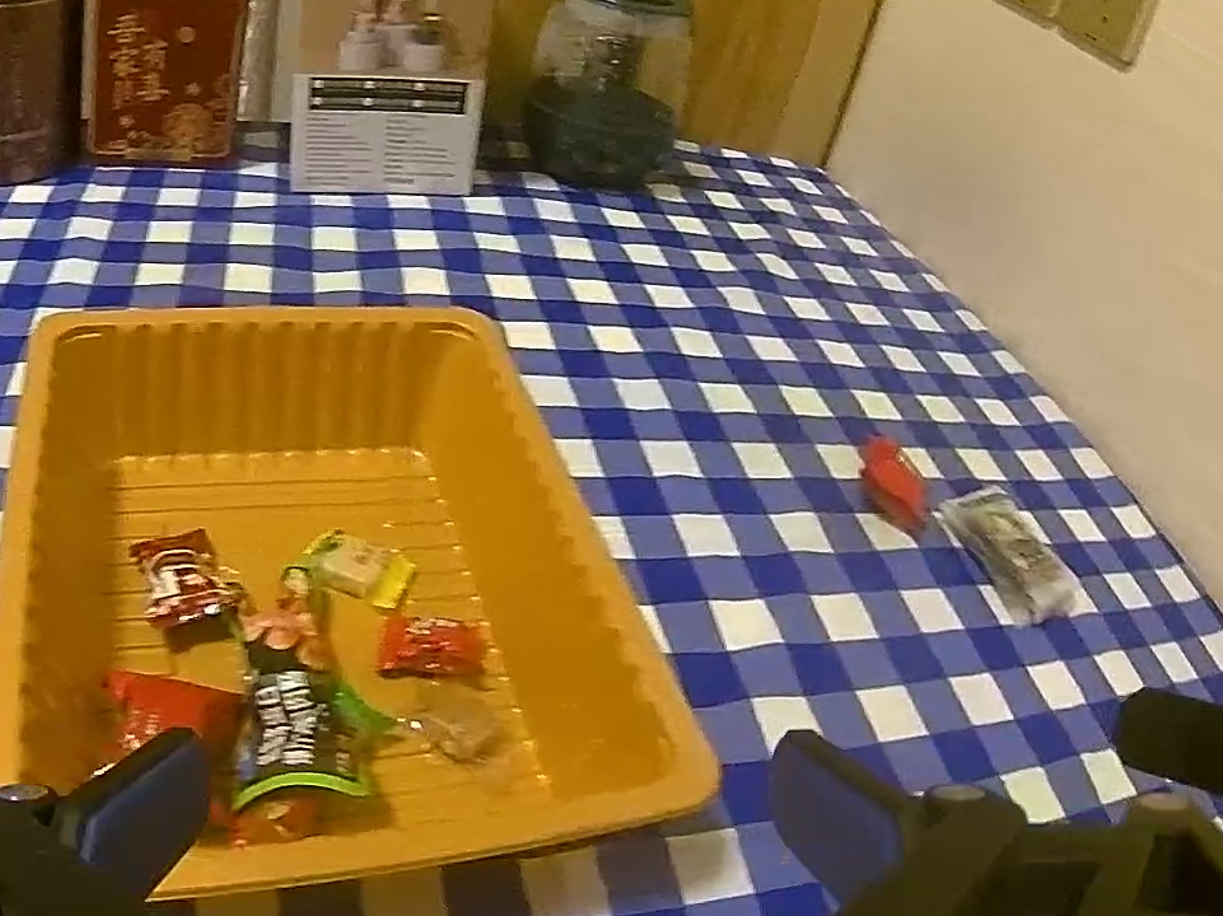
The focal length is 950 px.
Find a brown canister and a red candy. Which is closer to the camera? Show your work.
Brown canister: at (10, 18), depth ≈ 52.2 cm
Red candy: at (414, 644), depth ≈ 36.1 cm
Compare the depths: 36.1 < 52.2
Closer to the camera: red candy
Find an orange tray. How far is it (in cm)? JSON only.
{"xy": [251, 425], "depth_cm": 43.3}
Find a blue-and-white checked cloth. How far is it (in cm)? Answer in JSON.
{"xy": [710, 339], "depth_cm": 58.5}
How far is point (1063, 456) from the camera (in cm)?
56.4
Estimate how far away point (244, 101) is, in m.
0.688
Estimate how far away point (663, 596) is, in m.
0.415
